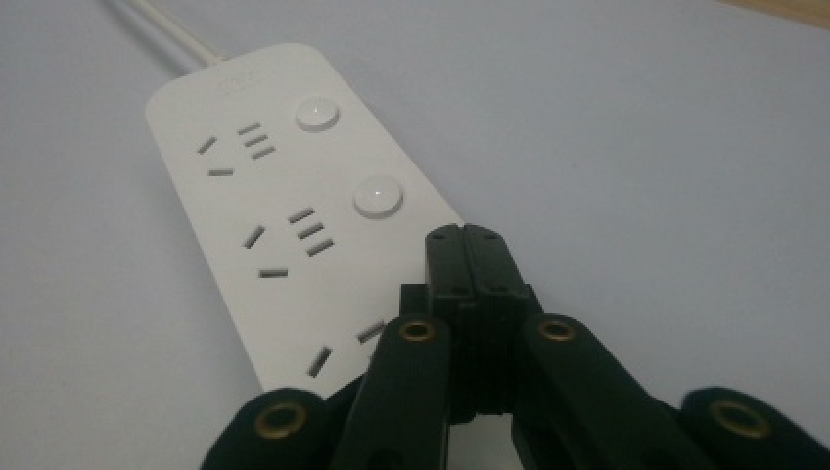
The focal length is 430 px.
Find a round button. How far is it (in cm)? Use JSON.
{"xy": [378, 192], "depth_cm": 12.6}
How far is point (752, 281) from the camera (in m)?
0.149
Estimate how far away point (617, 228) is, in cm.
16.0
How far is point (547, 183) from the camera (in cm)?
17.1
